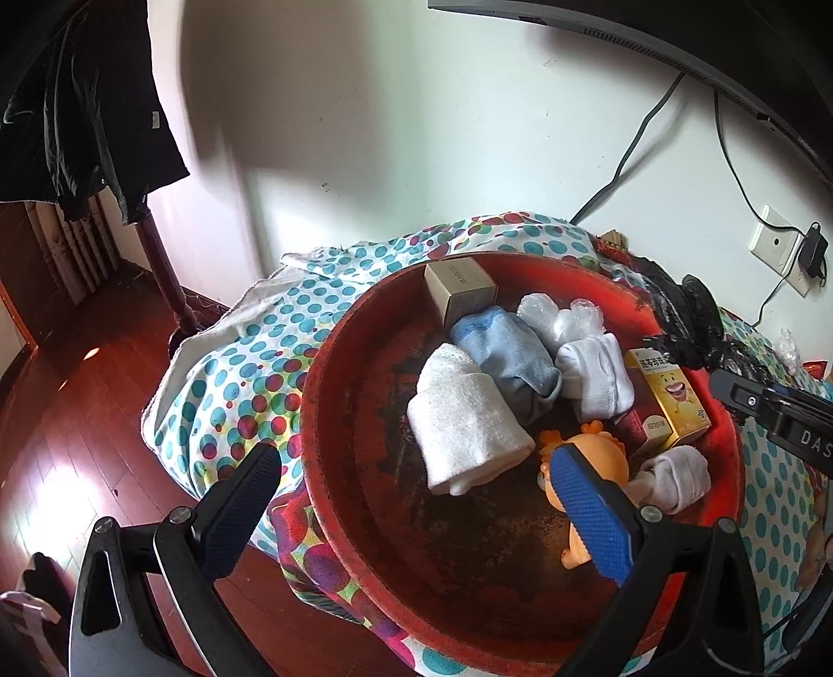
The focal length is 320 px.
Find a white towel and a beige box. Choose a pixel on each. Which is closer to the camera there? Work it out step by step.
White towel: pixel (469, 438), depth ≈ 14.8 cm
Beige box: pixel (461, 290), depth ≈ 23.0 cm
Compare the depths: 14.8 < 23.0
Closer: white towel
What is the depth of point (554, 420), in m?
0.208
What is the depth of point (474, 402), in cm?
15.7
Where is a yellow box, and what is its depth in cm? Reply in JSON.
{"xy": [675, 396], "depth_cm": 18.6}
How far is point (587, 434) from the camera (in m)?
0.157
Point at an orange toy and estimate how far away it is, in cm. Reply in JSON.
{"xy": [600, 447], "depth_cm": 14.6}
